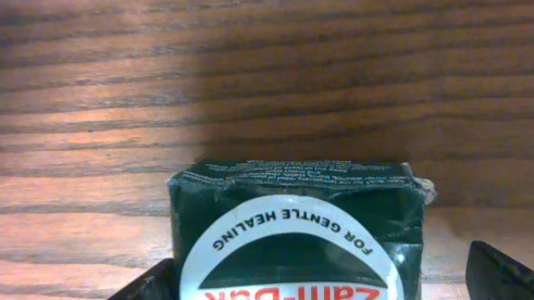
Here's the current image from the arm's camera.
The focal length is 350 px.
<question>What is the two-direction offset between the gripper axis and the dark green Zam-Buk box at (297, 232) in mm?</question>
<answer>left by 3 mm; up by 24 mm</answer>
